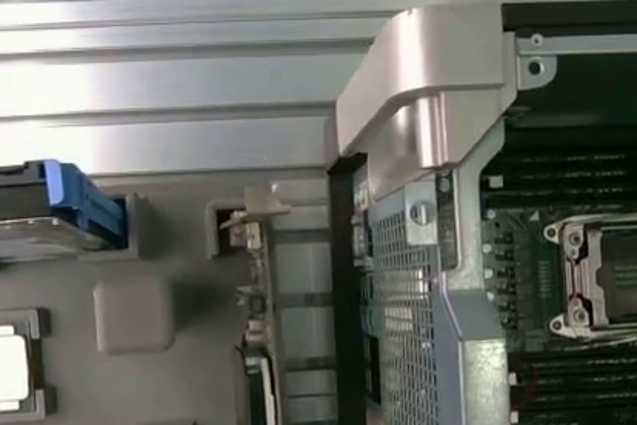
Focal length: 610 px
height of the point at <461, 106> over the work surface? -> 15.9 cm
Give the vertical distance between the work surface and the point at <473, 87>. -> 16.1 cm
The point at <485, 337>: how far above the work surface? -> 15.8 cm
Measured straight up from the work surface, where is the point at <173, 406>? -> 0.0 cm
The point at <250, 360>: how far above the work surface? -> 6.5 cm
